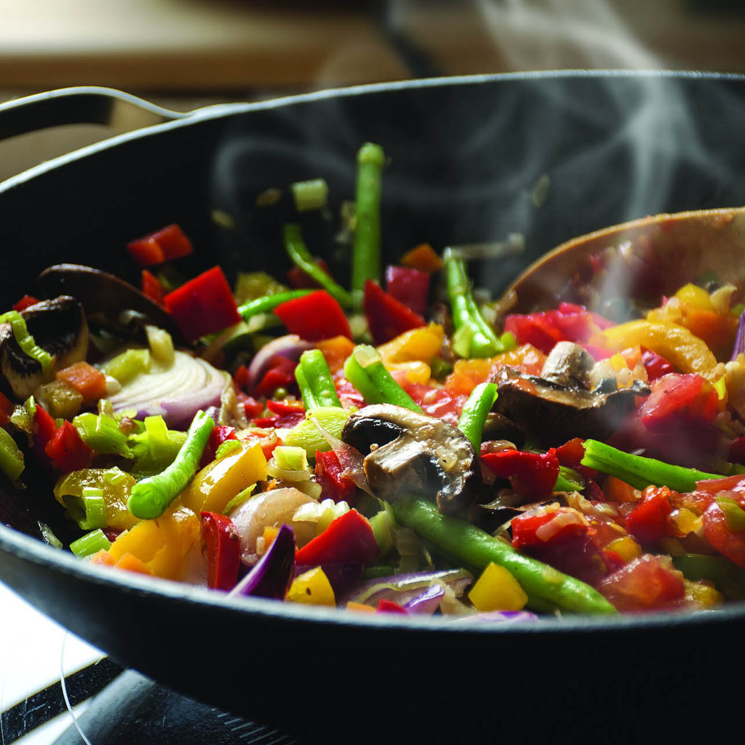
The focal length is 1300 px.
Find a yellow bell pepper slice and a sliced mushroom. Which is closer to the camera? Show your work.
Yellow bell pepper slice: at (666, 345), depth ≈ 40.2 cm
Sliced mushroom: at (562, 398), depth ≈ 36.5 cm
Comparison: 36.5 < 40.2
Answer: sliced mushroom
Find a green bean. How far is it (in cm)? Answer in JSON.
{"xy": [501, 554], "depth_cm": 31.8}
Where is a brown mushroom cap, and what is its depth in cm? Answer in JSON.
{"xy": [107, 299], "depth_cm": 41.7}
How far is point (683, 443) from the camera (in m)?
0.368
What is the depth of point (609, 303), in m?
0.450
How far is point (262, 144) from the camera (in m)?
0.461
